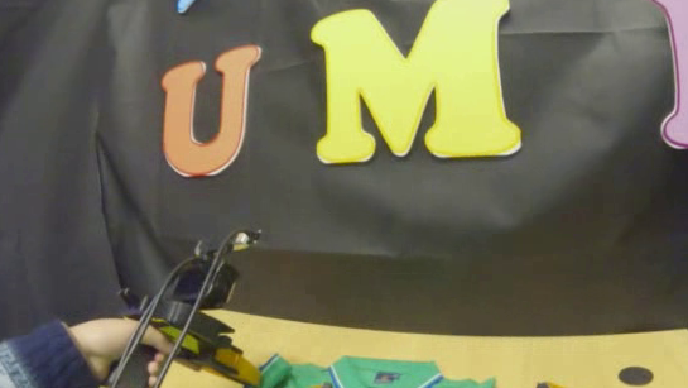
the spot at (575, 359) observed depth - 0.50 meters.
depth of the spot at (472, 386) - 0.48 meters.
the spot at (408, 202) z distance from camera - 0.64 meters.
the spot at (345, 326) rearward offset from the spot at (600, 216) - 0.23 meters.
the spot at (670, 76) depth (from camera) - 0.42 meters.
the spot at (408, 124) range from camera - 0.63 meters.
